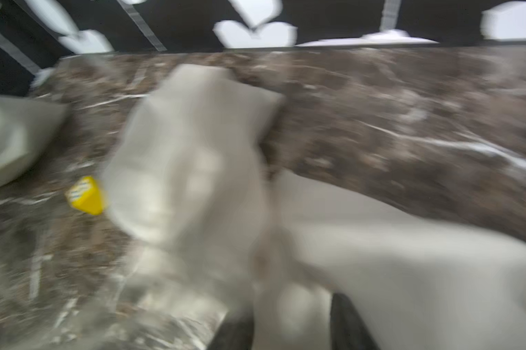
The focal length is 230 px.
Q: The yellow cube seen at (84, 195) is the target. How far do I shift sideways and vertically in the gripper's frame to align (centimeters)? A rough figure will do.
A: It's 24 centimeters left and 6 centimeters down.
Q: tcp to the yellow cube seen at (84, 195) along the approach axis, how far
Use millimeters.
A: Roughly 168 millimeters ahead of the tips.
